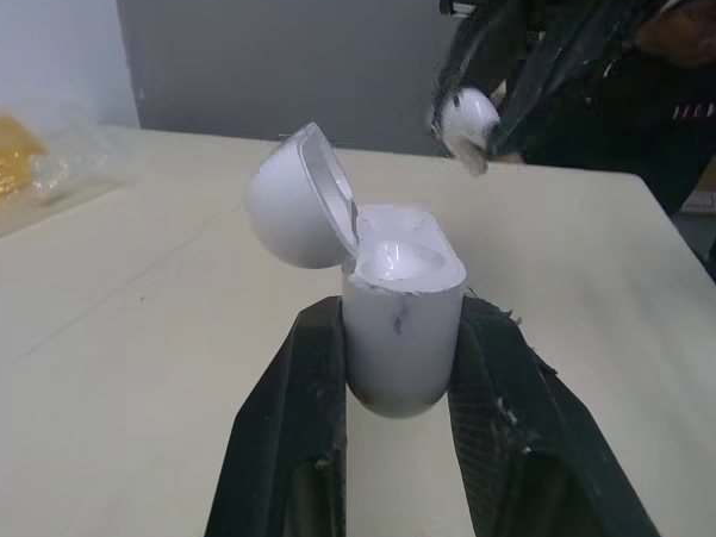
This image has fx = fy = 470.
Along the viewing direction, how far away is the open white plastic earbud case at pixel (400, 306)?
7.1 centimetres
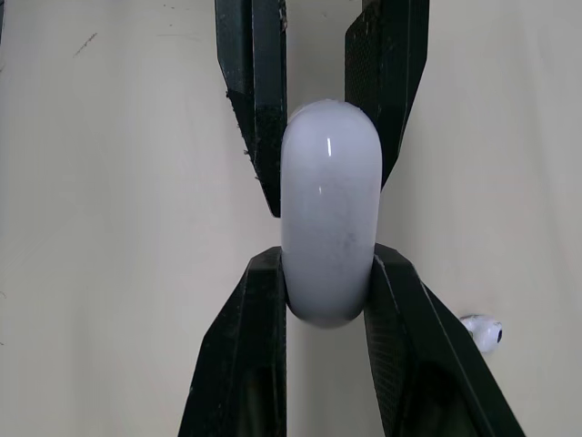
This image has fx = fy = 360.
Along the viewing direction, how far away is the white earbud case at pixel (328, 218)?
7.0 centimetres
